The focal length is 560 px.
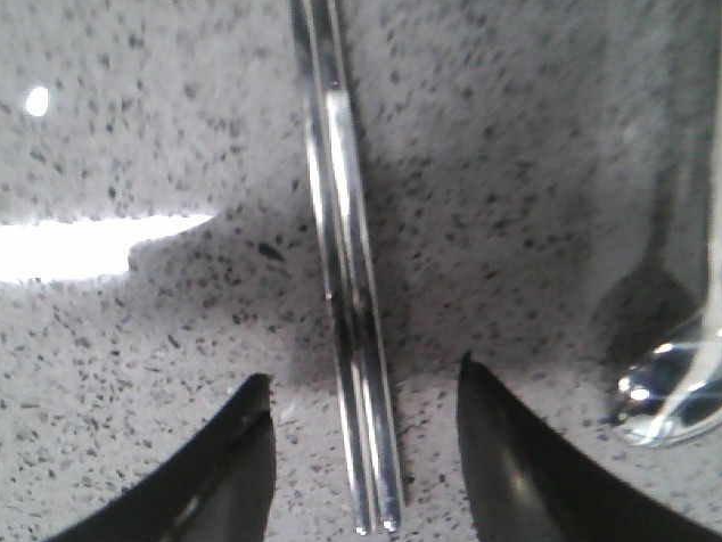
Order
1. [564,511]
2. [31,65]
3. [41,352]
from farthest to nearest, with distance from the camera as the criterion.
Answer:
1. [41,352]
2. [31,65]
3. [564,511]

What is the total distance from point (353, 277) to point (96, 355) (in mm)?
64

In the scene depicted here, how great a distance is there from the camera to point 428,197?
5.08 inches

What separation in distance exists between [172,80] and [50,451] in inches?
3.80

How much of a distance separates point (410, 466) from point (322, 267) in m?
0.061

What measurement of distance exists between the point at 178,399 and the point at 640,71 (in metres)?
0.132

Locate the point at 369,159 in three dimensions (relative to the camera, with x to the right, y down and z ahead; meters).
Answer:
(0.002, -0.025, 0.125)

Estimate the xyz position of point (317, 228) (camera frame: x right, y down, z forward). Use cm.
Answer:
(-1.0, -1.0, 12.9)

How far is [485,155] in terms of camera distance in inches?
5.00

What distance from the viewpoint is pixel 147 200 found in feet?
0.408

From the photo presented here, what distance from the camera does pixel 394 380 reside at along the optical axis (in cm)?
14.4

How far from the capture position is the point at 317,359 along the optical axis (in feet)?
0.460

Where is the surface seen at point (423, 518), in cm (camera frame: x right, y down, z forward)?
(1.7, 6.9, 15.9)

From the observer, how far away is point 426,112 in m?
0.123

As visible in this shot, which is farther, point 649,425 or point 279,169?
point 649,425

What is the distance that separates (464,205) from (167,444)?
0.095 metres

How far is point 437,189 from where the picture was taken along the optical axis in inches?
5.07

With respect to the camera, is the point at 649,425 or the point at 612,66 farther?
the point at 649,425

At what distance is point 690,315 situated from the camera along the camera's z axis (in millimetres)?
143

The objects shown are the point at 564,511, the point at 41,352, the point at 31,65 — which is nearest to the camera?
the point at 564,511

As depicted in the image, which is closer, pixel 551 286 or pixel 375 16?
pixel 375 16

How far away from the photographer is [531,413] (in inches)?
3.66

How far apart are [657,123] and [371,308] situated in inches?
3.05
